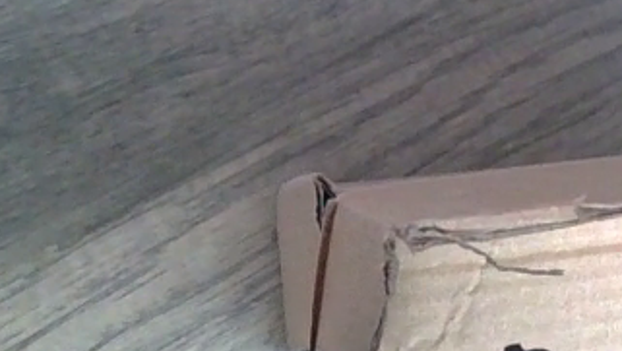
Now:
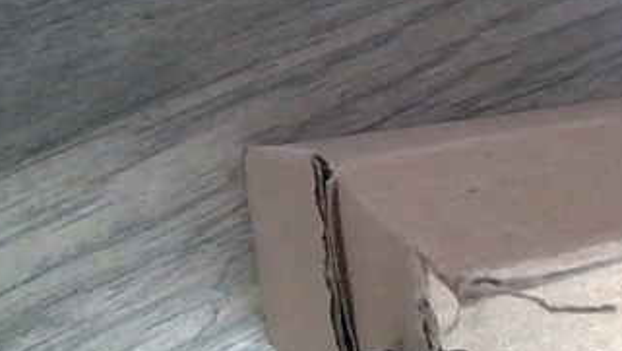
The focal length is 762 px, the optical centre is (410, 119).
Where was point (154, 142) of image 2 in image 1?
[200, 211]
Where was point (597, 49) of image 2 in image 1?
[615, 84]
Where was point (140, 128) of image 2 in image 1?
[187, 199]
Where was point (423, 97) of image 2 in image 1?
[449, 146]
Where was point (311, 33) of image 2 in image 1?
[338, 96]
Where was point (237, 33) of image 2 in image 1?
[269, 103]
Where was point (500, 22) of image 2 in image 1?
[518, 67]
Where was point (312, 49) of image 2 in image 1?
[341, 110]
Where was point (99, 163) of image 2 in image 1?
[152, 235]
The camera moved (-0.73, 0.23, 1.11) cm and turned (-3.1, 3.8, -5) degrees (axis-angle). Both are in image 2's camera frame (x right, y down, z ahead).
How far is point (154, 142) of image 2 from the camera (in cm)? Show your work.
In image 1: (200, 211)
Lens distortion: small
With the camera's turn undone = (200, 211) rotated by (3.1, -3.8, 5) degrees = (140, 150)
Parallax in x = 140 - 154 = -14 px
Pixels from centre = 140 - 410 = -270 px
Depth = (focal length * move right - pixels from centre * move ahead) / parallax = (762 * (-0.73) - (-270) * 1.11) / (-14) = (-556.26 - (-299.7)) / (-14) = -256.56 / (-14) = 18.3 cm
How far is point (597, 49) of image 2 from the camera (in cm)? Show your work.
In image 1: (615, 84)
Lens distortion: small
With the camera's turn undone = (615, 84) rotated by (3.1, -3.8, 5) degrees = (566, 59)
Parallax in x = 566 - 597 = -31 px
Pixels from centre = 566 - 410 = 156 px
Depth = (focal length * move right - pixels from centre * move ahead) / parallax = (762 * (-0.73) - 156 * 1.11) / (-31) = (-556.26 - 173.16) / (-31) = -729.42 / (-31) = 23.5 cm
